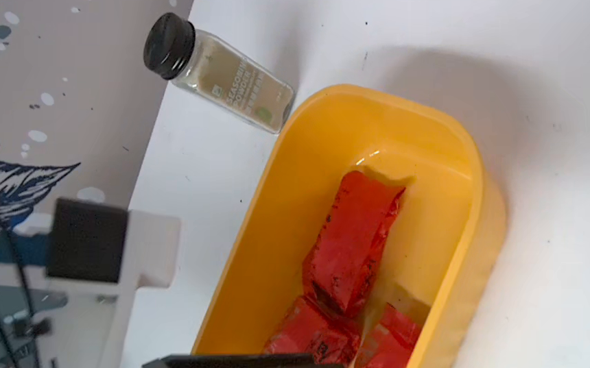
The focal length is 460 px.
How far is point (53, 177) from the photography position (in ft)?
2.029

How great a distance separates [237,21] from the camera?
0.543 meters

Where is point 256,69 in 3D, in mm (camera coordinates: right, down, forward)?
(-24, -84, 413)

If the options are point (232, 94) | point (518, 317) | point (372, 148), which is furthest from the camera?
point (232, 94)

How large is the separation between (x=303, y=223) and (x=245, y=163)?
5.13 inches

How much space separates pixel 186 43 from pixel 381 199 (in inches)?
7.00

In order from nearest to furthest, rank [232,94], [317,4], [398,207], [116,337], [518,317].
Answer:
[116,337] → [518,317] → [398,207] → [232,94] → [317,4]

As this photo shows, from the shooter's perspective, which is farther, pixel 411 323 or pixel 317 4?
pixel 317 4

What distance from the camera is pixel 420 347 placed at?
8.39 inches

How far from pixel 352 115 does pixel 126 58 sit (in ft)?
1.337

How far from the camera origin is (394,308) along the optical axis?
286mm

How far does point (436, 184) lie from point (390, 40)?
5.10 inches

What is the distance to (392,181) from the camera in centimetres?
33.0

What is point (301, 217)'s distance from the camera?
35.3 cm

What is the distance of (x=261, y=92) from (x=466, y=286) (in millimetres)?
250

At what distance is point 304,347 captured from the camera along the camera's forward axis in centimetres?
31.1

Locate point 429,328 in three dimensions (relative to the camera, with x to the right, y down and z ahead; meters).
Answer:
(0.065, 0.066, 0.213)

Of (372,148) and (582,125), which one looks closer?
(582,125)

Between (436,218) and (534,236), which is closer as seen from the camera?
(534,236)

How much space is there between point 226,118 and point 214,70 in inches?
4.71

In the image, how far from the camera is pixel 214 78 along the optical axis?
0.393 m

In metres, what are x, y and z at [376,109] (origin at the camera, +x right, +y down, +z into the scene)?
(0.052, -0.042, 0.291)

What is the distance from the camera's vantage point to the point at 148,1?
65.2 cm
